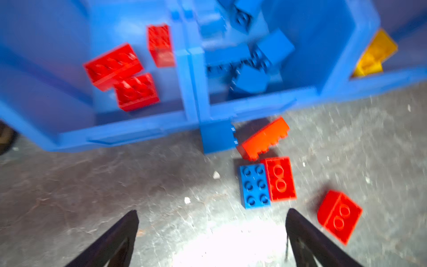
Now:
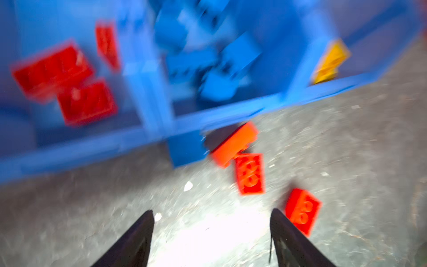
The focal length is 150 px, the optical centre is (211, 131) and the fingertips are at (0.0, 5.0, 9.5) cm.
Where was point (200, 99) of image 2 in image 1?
[233, 92]
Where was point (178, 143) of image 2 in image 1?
[211, 130]
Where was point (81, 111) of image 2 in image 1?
[131, 97]
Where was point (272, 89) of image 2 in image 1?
[307, 82]
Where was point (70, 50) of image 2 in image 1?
[127, 48]
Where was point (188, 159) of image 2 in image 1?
[219, 147]
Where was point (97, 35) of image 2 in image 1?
[149, 35]
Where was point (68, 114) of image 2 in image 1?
[121, 99]
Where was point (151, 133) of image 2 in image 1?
[189, 116]
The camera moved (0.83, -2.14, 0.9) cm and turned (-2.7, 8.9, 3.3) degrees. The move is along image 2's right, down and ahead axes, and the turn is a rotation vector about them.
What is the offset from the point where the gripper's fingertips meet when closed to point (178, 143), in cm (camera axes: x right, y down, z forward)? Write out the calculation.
Same point in image 1: (211, 130)
Lens distortion: small
With the camera's turn undone = (211, 130) rotated by (2.7, -8.9, -3.3) degrees = (187, 124)
Shift in y = 124 − 143 = -19 px
Pixels from centre = 124 − 131 = -7 px
Depth = (focal length × move down − pixels from centre × move ahead) ÷ shift = (150 × (-2.14) − (-7) × 0.9) ÷ (-19) = (-321 − (-6.3)) ÷ (-19) = -314.7 ÷ (-19) = 16.6 cm
Right of the camera = (x − centre x) × depth ÷ focal length = (178 − 211) × 16.6 ÷ 150 = -3.7 cm
Down from the camera = (y − centre y) × depth ÷ focal length = (143 − 131) × 16.6 ÷ 150 = 1.3 cm
From the fingertips = (right, down, depth) − fingertips = (-3.7, 1.3, 16.6) − (0.0, 5.0, 9.5) = (-3.7, -3.7, 7.1) cm
Between the fingers? no
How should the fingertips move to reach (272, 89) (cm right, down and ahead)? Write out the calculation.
Same point in image 1: (307, 82)
Lens distortion: small
With the camera's turn undone = (307, 82) rotated by (2.7, -8.9, -3.3) degrees = (275, 74)
Shift in y = 74 − 89 = -15 px
Pixels from centre = 74 − 131 = -57 px
Depth = (focal length × move down − pixels from centre × move ahead) ÷ shift = (150 × (-2.14) − (-57) × 0.9) ÷ (-15) = (-321 − (-51.3)) ÷ (-15) = -269.7 ÷ (-15) = 18.0 cm
Right of the camera ≈ 7.3 cm
Down from the camera ≈ -4.8 cm
From the fingertips = (right, down, depth) − fingertips = (7.3, -4.8, 18.0) − (0.0, 5.0, 9.5) = (7.3, -9.8, 8.5) cm
Between the fingers? no
